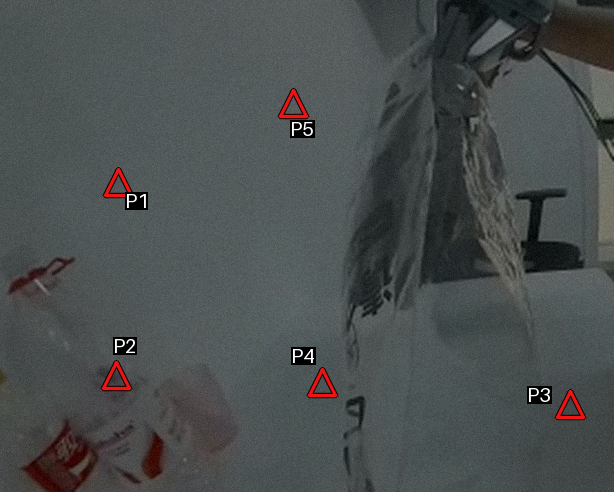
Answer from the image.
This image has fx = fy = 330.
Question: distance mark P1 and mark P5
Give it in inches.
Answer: 22.4

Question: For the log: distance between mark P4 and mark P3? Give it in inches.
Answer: 12.5

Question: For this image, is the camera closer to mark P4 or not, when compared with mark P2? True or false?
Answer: false

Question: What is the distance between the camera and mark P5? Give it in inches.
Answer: 34.7

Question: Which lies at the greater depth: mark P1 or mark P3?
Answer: mark P1

